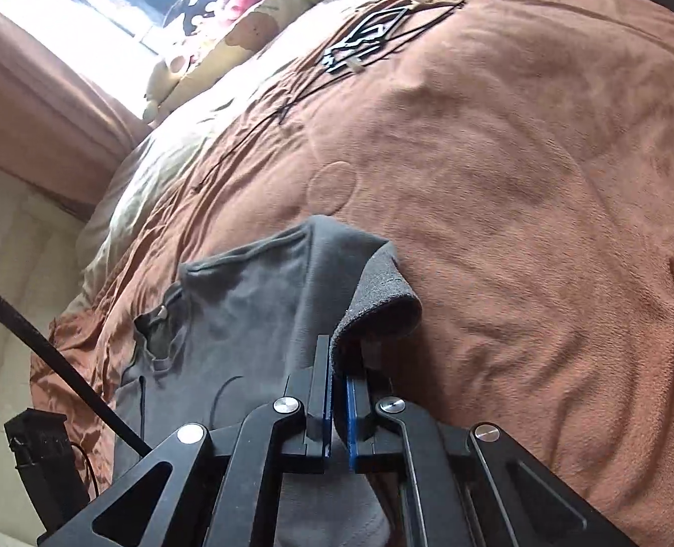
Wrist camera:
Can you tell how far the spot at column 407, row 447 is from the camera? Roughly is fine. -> Roughly 7cm from the viewpoint.
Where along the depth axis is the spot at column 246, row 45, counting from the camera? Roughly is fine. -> That's 100cm.
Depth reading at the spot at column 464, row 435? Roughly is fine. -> About 7cm.
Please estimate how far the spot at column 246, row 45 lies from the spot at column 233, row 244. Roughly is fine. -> Best guess: 114cm.
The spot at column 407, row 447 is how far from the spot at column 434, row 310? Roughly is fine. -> roughly 11cm
